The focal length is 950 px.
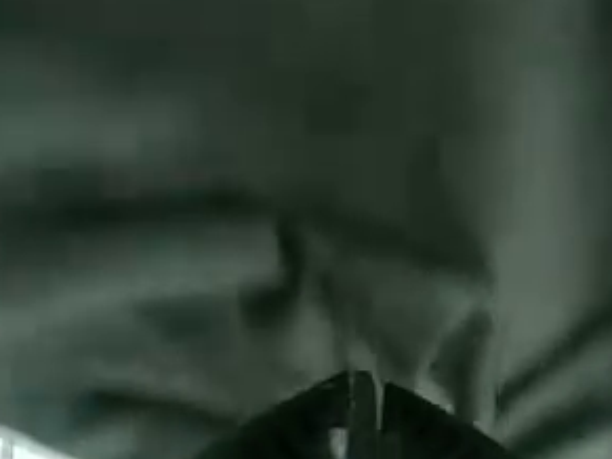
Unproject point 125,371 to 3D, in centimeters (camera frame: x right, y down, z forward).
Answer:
(-3.3, 2.6, 18.0)

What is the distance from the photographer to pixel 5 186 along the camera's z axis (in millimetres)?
169

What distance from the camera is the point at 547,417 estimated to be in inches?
6.68

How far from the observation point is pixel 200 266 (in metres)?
0.169

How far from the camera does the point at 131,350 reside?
0.178 metres

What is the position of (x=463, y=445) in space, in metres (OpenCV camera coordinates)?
(0.019, 0.027, 0.114)

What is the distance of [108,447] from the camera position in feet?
0.601

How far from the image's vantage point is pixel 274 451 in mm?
115

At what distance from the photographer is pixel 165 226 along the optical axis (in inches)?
6.63

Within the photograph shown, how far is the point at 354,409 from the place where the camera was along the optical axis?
0.126 m

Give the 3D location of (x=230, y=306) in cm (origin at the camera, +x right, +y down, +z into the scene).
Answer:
(-1.3, 1.4, 17.3)

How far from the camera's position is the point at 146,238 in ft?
0.553
